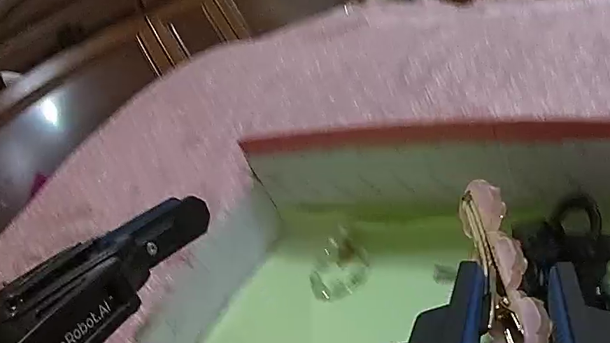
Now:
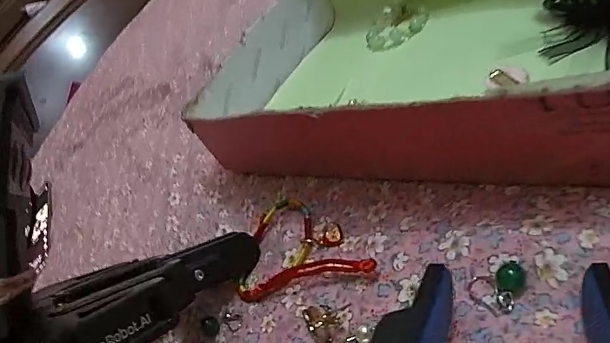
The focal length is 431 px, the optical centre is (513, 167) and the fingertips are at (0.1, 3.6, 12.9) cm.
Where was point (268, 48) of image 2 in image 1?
[217, 266]
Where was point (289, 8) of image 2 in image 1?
[237, 223]
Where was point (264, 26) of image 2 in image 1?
[212, 243]
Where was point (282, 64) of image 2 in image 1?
[231, 278]
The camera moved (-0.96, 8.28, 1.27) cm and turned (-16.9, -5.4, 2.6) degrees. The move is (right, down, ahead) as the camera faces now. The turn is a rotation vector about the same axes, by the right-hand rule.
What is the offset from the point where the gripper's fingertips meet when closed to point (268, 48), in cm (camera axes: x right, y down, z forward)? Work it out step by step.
Match in image 1: (217, 266)
Lens distortion: too large to triangulate
Depth by eye ≈ 25.2 cm
Right of the camera ≈ -16.7 cm
Down from the camera ≈ -8.1 cm
From the fingertips = (right, down, depth) − fingertips = (-16.7, -8.1, 25.2) − (0.1, 3.6, 12.9) = (-16.8, -11.7, 12.3) cm
Between the fingers? no
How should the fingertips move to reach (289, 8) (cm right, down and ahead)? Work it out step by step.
Match in image 1: (237, 223)
Lens distortion: too large to triangulate
Depth by eye ≈ 26.6 cm
Right of the camera ≈ -16.2 cm
Down from the camera ≈ -11.5 cm
From the fingertips = (right, down, depth) − fingertips = (-16.2, -11.5, 26.6) − (0.1, 3.6, 12.9) = (-16.3, -15.1, 13.7) cm
Between the fingers? no
